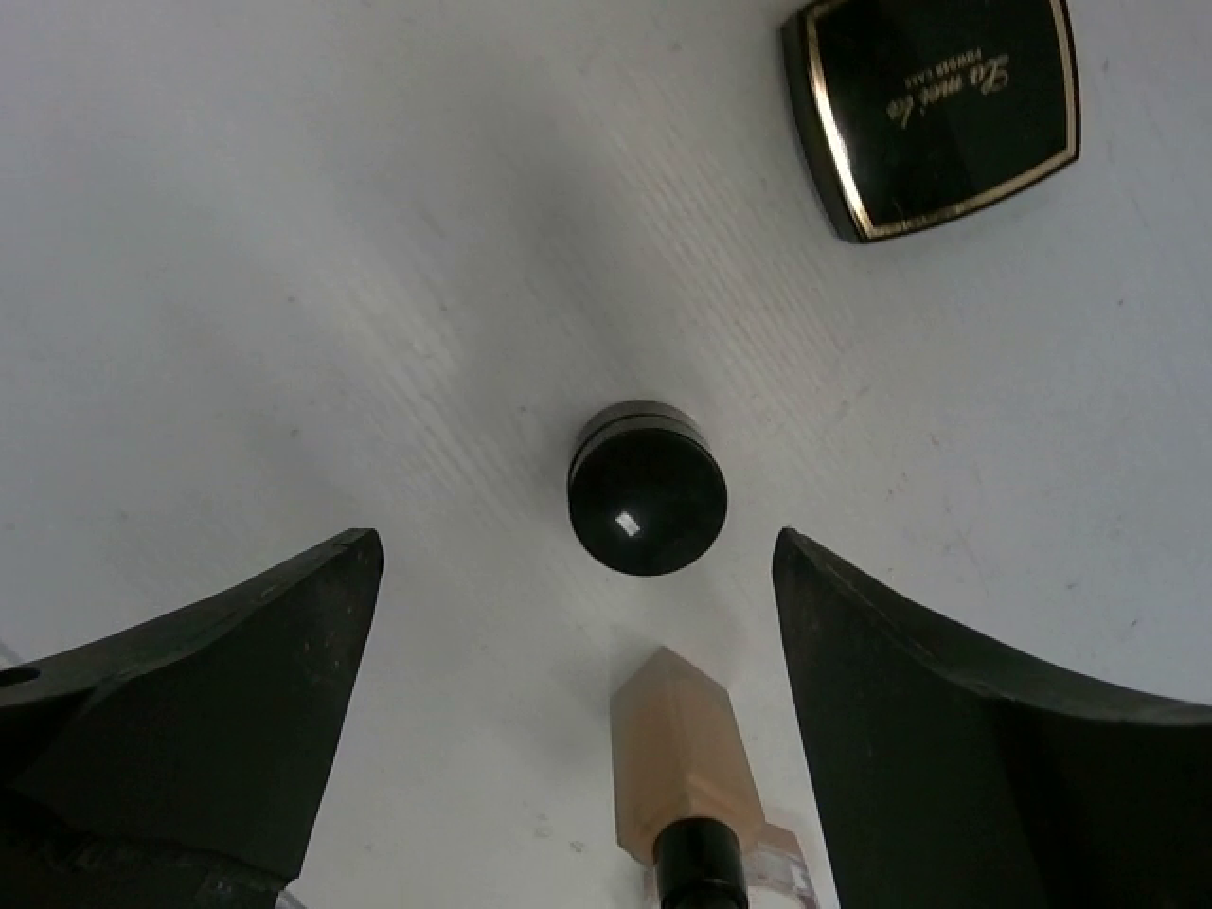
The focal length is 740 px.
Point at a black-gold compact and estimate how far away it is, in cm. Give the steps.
Location: (936, 105)
Edge pixels: (799, 127), (1076, 88)
Apparent size = √((1076 − 799)² + (127 − 88)²) = 280 px
Real size ≈ 7.0 cm
Distance from the camera = focal length × real size / apparent size = 740 × 7.0 / 280 = 18.5 cm
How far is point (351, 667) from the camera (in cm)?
13.4
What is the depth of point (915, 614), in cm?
10.0
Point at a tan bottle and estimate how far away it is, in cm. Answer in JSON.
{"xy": [688, 805], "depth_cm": 19.9}
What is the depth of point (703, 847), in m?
0.189
